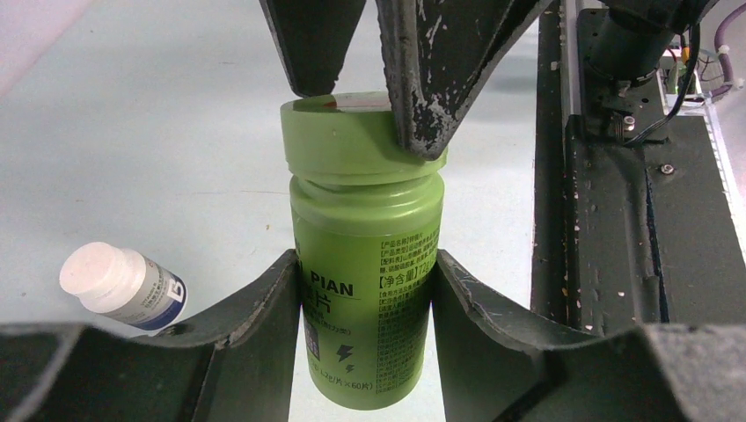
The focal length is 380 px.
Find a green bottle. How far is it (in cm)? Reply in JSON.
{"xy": [366, 189], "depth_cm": 9.9}
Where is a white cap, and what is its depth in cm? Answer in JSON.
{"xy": [97, 268], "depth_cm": 25.9}
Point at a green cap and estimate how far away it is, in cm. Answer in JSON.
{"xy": [343, 149], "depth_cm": 9.3}
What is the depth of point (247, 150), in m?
0.414
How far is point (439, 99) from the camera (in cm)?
8.4
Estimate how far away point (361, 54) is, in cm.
47.4
